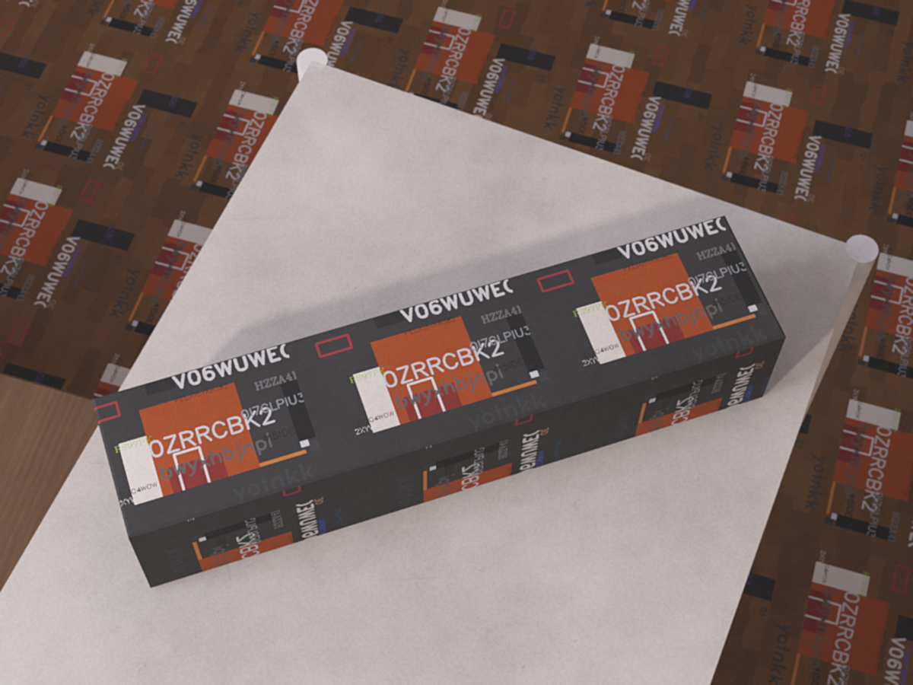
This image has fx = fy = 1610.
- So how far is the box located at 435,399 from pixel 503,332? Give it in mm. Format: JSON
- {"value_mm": 29}
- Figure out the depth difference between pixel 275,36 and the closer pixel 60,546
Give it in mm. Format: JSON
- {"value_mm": 1453}
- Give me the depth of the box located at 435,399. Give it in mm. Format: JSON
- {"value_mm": 457}
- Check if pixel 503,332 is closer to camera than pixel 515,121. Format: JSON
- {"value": true}
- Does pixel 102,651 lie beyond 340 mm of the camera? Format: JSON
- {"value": true}
